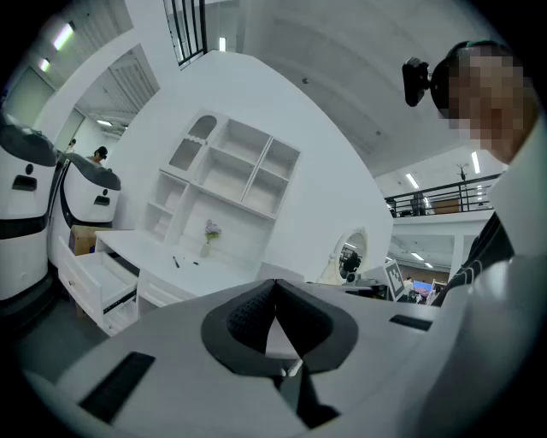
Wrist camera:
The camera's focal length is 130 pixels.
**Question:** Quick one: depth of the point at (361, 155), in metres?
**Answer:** approx. 3.956 metres

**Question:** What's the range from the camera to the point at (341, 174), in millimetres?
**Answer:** approx. 1452 millimetres

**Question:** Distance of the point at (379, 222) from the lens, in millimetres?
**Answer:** approx. 1585 millimetres

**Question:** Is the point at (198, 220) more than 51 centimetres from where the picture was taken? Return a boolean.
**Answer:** true

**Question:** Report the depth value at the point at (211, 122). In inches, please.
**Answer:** approx. 34.8 inches

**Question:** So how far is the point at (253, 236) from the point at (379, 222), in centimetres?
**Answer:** approx. 180.3 centimetres

